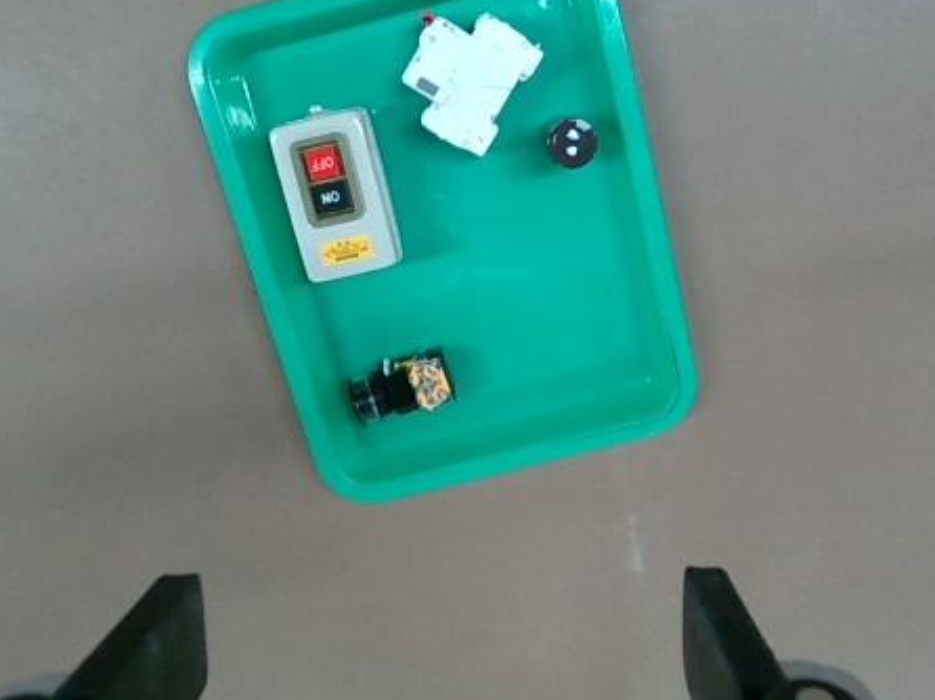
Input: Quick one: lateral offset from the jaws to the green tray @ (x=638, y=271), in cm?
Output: Around 10.3 centimetres right.
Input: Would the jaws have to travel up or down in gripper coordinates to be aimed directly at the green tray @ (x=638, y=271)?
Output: Move up.
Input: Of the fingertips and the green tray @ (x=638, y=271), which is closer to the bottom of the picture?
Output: The fingertips are closer to the bottom edge than the green tray @ (x=638, y=271).
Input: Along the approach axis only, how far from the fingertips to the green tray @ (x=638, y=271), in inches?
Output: Roughly 15.2 inches ahead of the tips.
